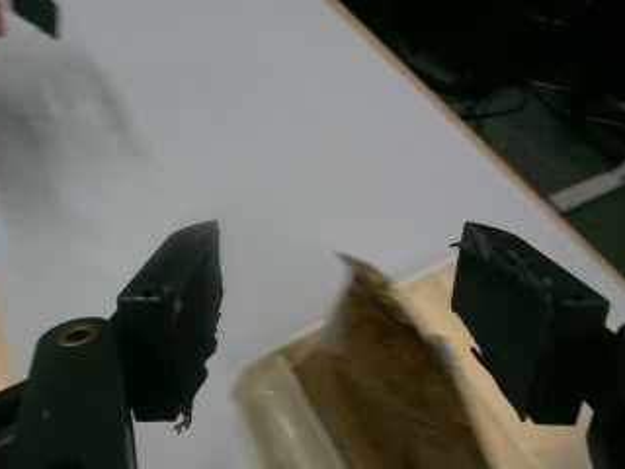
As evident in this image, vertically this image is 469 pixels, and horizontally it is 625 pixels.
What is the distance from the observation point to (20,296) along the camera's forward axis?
29.8 centimetres

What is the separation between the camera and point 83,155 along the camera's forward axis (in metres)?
0.382

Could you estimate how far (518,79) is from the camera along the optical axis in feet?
5.878

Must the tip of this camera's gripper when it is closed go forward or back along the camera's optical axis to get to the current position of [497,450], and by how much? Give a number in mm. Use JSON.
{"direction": "forward", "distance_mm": 137}

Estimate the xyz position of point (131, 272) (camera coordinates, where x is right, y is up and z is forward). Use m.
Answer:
(-0.142, -0.030, 0.327)

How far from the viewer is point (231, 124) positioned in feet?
1.453

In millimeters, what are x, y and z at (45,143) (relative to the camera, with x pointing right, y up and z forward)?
(-246, 84, 381)

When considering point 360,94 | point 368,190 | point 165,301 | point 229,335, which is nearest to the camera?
point 165,301

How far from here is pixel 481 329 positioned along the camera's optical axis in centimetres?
8.9

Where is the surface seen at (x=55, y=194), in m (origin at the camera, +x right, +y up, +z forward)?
(-0.219, 0.034, 0.352)

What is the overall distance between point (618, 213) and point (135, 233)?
1.690 metres

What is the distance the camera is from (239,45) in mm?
524

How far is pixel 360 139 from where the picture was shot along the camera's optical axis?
1.543 feet

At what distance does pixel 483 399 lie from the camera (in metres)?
0.265

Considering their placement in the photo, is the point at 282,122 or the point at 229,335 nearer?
the point at 229,335

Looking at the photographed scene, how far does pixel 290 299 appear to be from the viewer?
34.2 cm

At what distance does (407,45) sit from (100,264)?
162.3 centimetres

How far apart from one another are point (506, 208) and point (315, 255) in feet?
0.737

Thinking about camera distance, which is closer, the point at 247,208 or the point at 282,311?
the point at 282,311

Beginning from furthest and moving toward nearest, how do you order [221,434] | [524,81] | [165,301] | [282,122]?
[524,81], [282,122], [221,434], [165,301]

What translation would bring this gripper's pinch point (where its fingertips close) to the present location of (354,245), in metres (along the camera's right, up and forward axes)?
(0.033, -0.003, 0.274)

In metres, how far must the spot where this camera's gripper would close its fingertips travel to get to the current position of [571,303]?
0.058

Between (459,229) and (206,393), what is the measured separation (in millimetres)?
281

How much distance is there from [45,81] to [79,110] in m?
0.057

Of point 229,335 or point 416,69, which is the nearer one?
point 229,335

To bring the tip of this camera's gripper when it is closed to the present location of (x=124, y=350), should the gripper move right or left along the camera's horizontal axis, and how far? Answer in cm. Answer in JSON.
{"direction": "left", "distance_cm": 3.5}

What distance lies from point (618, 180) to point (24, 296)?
1.826 m
